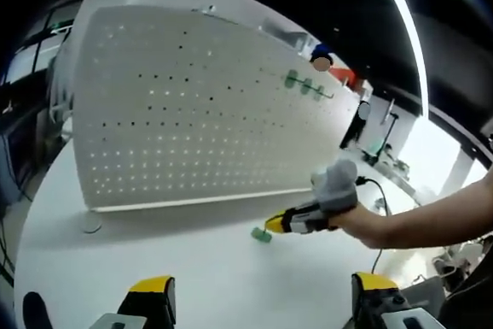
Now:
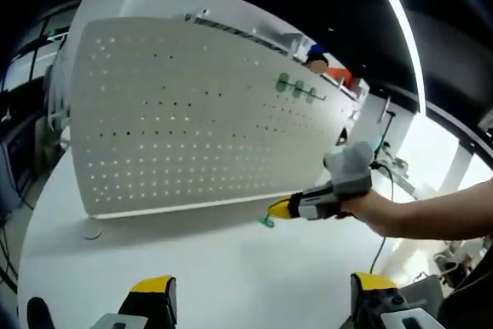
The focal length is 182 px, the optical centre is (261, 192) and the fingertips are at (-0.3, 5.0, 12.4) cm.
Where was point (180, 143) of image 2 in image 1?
[186, 136]
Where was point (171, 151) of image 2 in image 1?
[176, 144]
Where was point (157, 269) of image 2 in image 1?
[157, 266]
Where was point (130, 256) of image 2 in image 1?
[130, 251]
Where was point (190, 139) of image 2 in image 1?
[196, 132]
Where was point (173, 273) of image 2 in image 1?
[172, 273]
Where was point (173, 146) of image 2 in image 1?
[178, 138]
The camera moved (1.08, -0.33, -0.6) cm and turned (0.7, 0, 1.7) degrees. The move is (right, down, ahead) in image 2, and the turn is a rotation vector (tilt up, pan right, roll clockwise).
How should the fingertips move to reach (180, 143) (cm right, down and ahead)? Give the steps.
In image 1: (186, 136)
Lens distortion: small
Corrected for the turn = (186, 136) rotated by (-0.7, 0, -1.7) degrees = (185, 141)
Shift in x = 185 - 180 = 5 px, too small to triangulate
Depth: about 30.0 cm
Right of the camera: about -14.9 cm
Down from the camera: about -8.8 cm
Offset = (right, down, depth) - fingertips = (-14.9, -8.8, 30.0) - (-0.3, 5.0, 12.4) = (-14.6, -13.8, 17.6) cm
Between the fingers? no
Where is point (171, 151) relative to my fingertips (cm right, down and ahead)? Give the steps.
In image 1: (176, 144)
Lens distortion: too large to triangulate
Depth: about 29.9 cm
Right of the camera: about -16.5 cm
Down from the camera: about -7.5 cm
Offset = (right, down, depth) - fingertips = (-16.5, -7.5, 29.9) - (-0.3, 5.0, 12.4) = (-16.2, -12.5, 17.5) cm
Between the fingers? no
